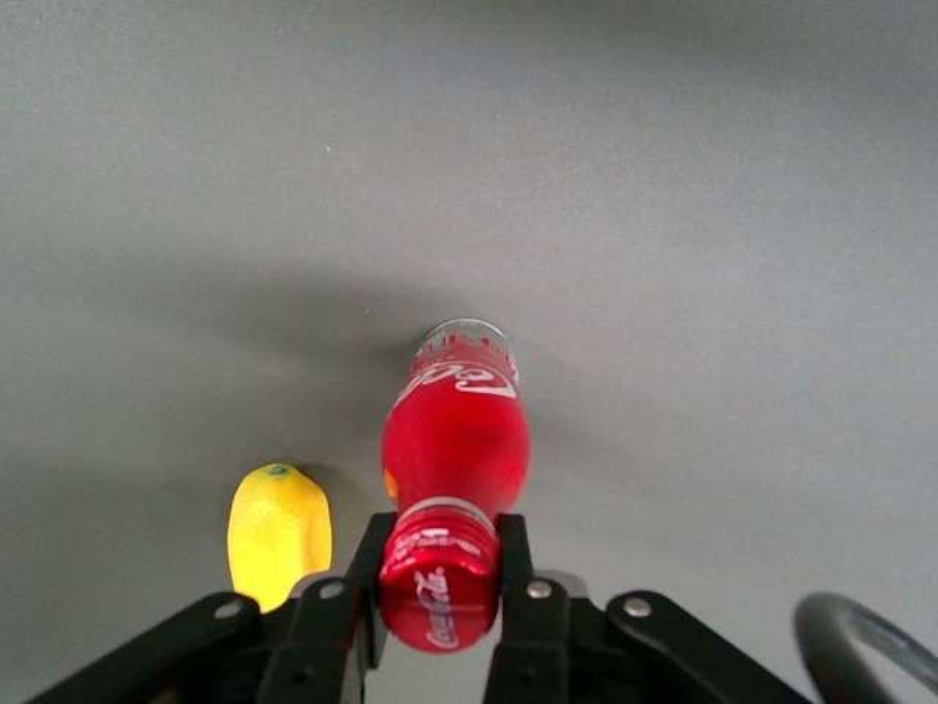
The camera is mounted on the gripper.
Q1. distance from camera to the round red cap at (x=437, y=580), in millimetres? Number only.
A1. 113

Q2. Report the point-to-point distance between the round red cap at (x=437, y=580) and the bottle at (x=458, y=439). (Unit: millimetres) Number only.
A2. 50

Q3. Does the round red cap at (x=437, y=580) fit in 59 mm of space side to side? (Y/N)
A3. Y.

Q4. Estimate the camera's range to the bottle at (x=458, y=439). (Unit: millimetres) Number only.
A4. 158

